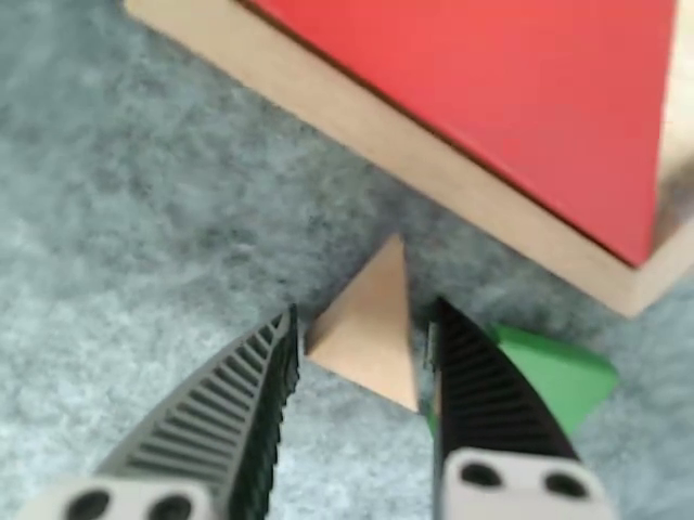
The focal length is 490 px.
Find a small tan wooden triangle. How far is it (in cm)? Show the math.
Pixel: (358, 340)
Endpoints: (310, 331), (409, 322)
Size in the image = √((409 - 310)² + (331 - 322)²) = 99 px
Actual size ≈ 2.6 cm
Depth = focal length · actual size / size in the image = 490 · 2.6 / 99 = 12.9 cm
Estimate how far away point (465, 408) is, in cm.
9.0
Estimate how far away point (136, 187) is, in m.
0.106
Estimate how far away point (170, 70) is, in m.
0.094
